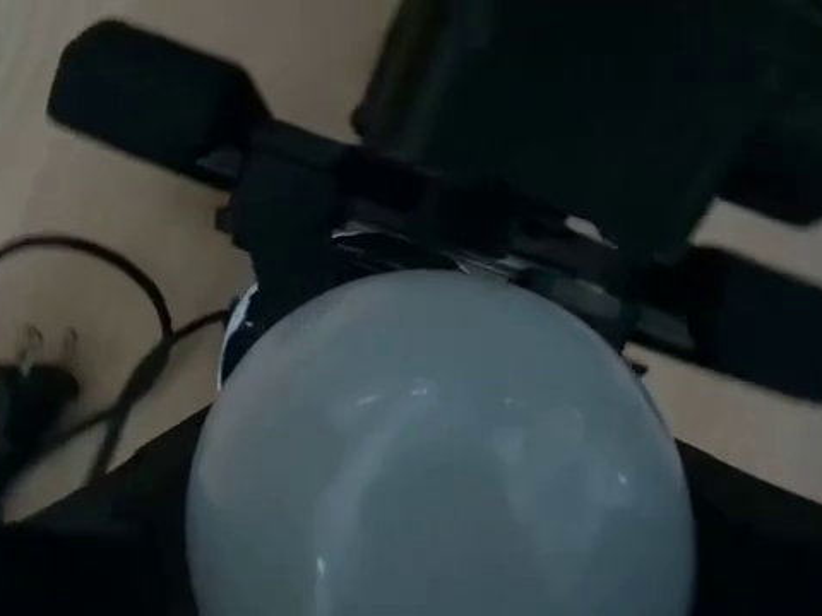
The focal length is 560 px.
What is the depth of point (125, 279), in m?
0.199
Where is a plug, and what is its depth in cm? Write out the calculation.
Pixel: (38, 387)
Opposite edges: (32, 455), (35, 330)
Span in the image = sqrt((35 - 32)^2 + (455 - 330)^2) = 125 px
Real span: about 4.4 cm
Depth = focal length * real span / span in the image = 560 * 4.4 / 125 = 19.7 cm
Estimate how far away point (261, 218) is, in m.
0.128
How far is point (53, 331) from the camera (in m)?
0.196
